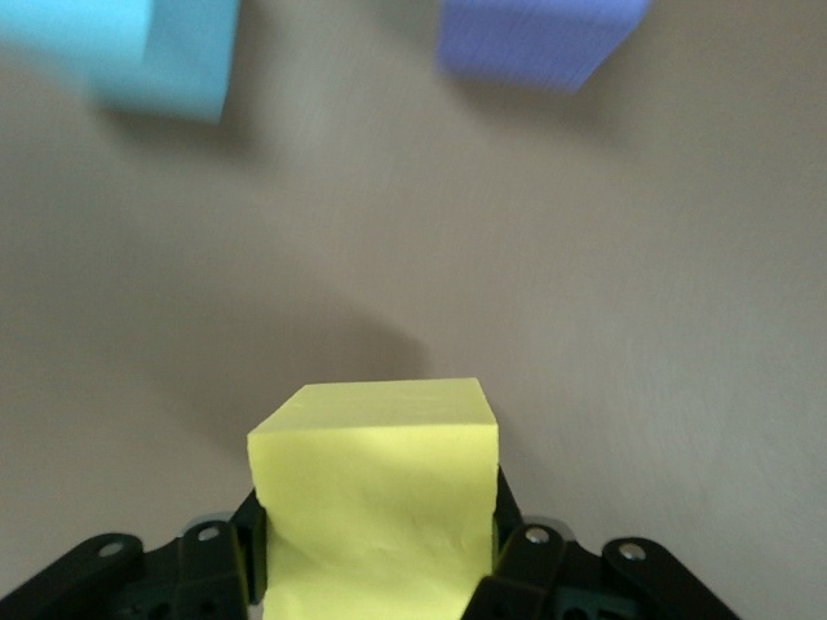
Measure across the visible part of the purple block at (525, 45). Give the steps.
Real span ≈ 6.1 cm
Endpoints: (438, 45), (618, 45)
Span in the image = 618 - 438 = 180 px
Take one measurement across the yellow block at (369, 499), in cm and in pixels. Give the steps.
Real span ≈ 5.8 cm
Endpoints: (259, 499), (494, 499)
Span in the image = 494 - 259 = 235 px
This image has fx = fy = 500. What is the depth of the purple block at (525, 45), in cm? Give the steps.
Depth = focal length * real span / span in the image = 500 * 6.1 / 180 = 16.9 cm
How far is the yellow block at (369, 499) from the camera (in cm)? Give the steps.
Depth = focal length * real span / span in the image = 500 * 5.8 / 235 = 12.3 cm
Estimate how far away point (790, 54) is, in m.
0.20
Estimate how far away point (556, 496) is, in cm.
22.1
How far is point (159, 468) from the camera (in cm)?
21.7
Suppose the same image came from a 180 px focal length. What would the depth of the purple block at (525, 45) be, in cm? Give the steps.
Depth = focal length * real span / span in the image = 180 * 6.1 / 180 = 6.1 cm
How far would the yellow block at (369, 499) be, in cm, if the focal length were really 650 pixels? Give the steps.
Depth = focal length * real span / span in the image = 650 * 5.8 / 235 = 16.0 cm
